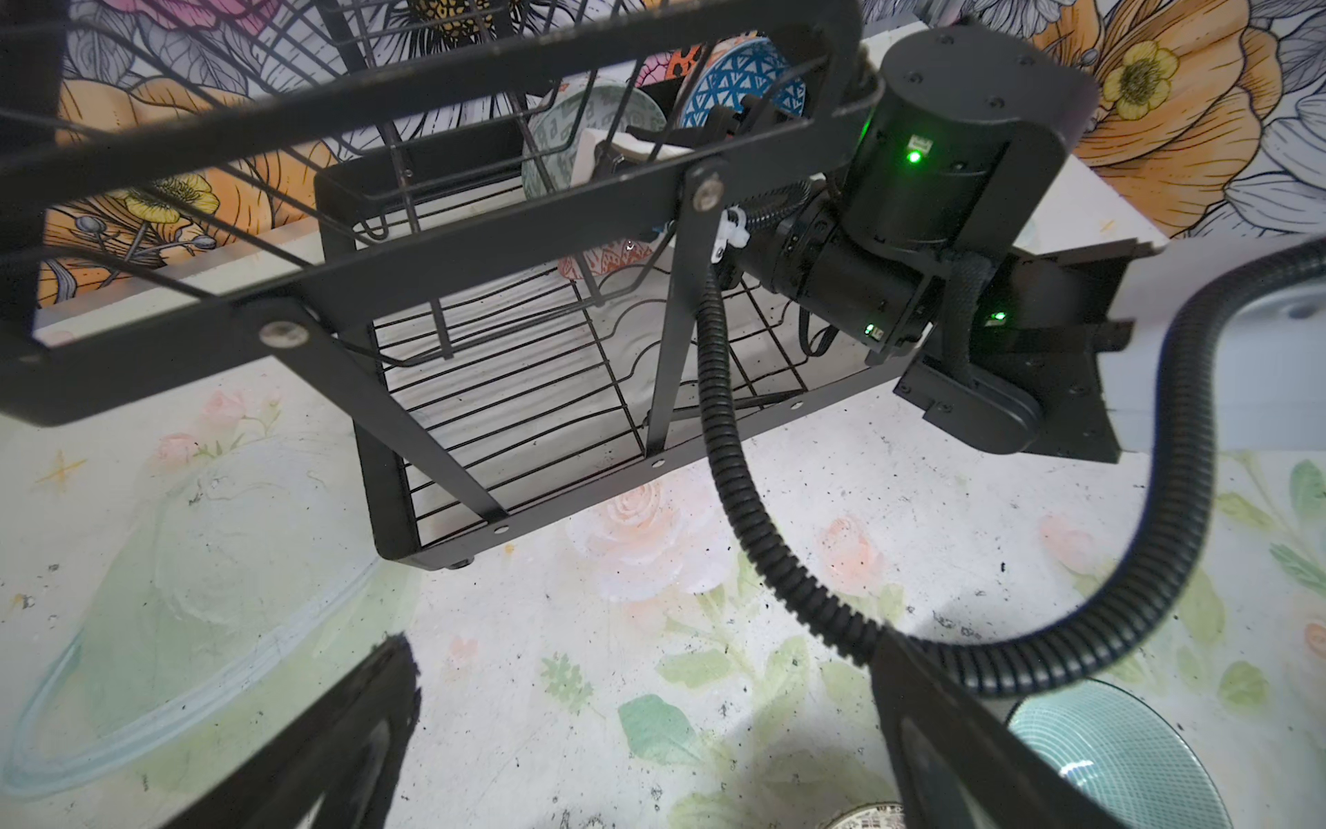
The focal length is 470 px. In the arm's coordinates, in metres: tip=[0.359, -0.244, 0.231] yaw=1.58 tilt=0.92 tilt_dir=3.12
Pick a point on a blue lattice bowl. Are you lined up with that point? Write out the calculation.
Blue lattice bowl: at (1088, 727)
Going straight down, the gripper lands at: (631, 653)
Error right in the picture ≈ 0.248 m
Error up in the picture ≈ -0.036 m
Picture right, in the arm's axes = (cos(yaw), sin(yaw)) = (cos(1.58), sin(1.58)) = (-0.009, 1.000)
Picture up, in the arm's axes = (-sin(yaw), cos(yaw)) = (-1.000, -0.009)
Move = error right × picture right + error up × picture up = 0.248 × (-0.009, 1.000) + (-0.036) × (-1.000, -0.009) = (0.034, 0.248) m
Goal = tip + move = (0.359, -0.244) + (0.034, 0.248) = (0.393, 0.004) m
Length of the move = √(0.034² + 0.248²) = 0.250 m
Lined up (within 0.02 m)? 0.250 ≥ 0.02, so no
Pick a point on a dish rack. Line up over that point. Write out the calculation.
Dish rack: at (508, 369)
Going straight down, the gripper lands at: (631, 653)
Error right in the picture ≈ -0.092 m
Error up in the picture ≈ 0.178 m
Picture right, in the arm's axes = (cos(yaw), sin(yaw)) = (cos(1.58), sin(1.58)) = (-0.009, 1.000)
Picture up, in the arm's axes = (-sin(yaw), cos(yaw)) = (-1.000, -0.009)
Move = error right × picture right + error up × picture up = -0.092 × (-0.009, 1.000) + 0.178 × (-1.000, -0.009) = (-0.177, -0.094) m
Goal = tip + move = (0.359, -0.244) + (-0.177, -0.094) = (0.182, -0.338) m
Length of the move = √((-0.177)² + (-0.094)²) = 0.200 m
Already lined up (within 0.02 m)? 0.200 ≥ 0.02, so no
